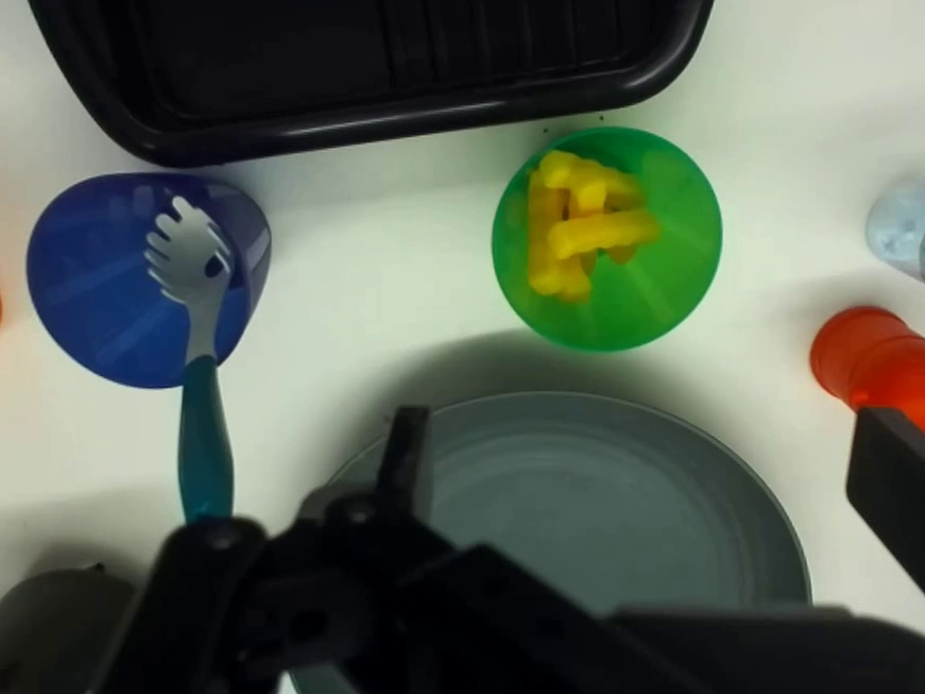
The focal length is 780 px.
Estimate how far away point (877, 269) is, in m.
0.345
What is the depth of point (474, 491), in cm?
38.2
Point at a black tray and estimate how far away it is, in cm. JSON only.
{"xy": [378, 124], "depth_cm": 30.1}
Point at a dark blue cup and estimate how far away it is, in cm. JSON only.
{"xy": [97, 278], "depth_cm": 30.6}
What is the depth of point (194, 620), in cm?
9.2
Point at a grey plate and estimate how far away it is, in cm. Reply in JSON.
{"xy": [580, 503], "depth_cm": 38.5}
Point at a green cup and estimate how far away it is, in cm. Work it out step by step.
Position in the image: (654, 305)
Opposite edges: (492, 240), (722, 240)
Size in pixels = 722 - 492 = 230 px
Real size ≈ 8.3 cm
Depth = focal length · real size / size in pixels = 780 · 8.3 / 230 = 28.1 cm
